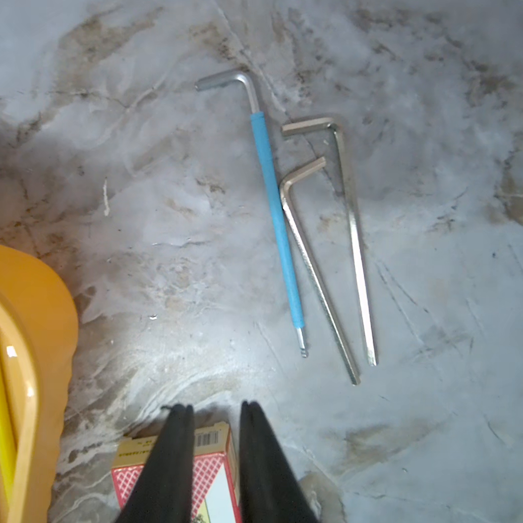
The hand-frame displacement from the fingertips to the blue hex key at (278,210) is 1.2 inches right, 0.6 inches up and 4.0 inches forward.
Compared with the fingertips, the box at (49,335) sits off to the side by 2.9 inches left.
Along the gripper's pointing direction, the box at (49,335) lies ahead of the fingertips by 1.9 inches.
